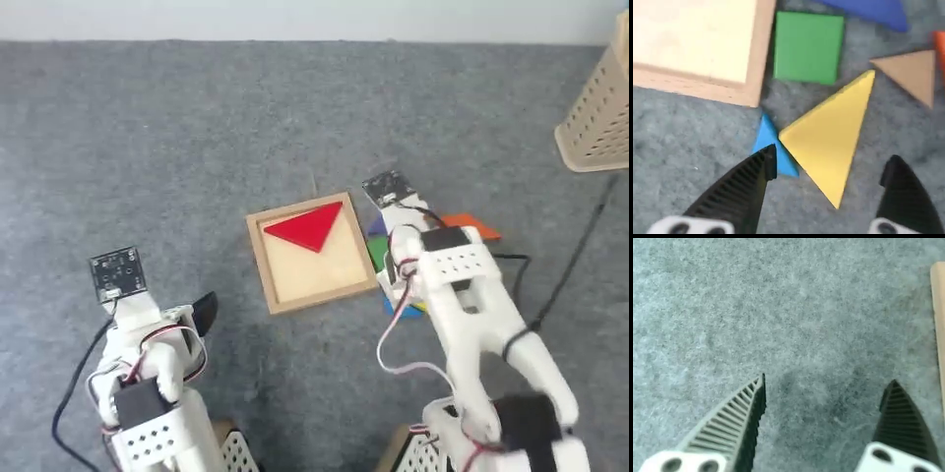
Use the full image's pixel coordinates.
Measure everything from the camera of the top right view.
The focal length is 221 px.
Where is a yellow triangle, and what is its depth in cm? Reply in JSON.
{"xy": [828, 141], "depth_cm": 13.8}
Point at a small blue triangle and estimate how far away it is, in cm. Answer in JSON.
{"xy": [767, 137], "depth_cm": 13.9}
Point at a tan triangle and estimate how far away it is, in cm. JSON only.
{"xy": [911, 73], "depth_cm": 12.6}
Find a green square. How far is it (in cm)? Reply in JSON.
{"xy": [808, 46], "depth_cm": 12.1}
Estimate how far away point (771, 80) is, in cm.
13.4
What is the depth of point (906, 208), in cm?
8.3
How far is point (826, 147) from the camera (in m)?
0.14
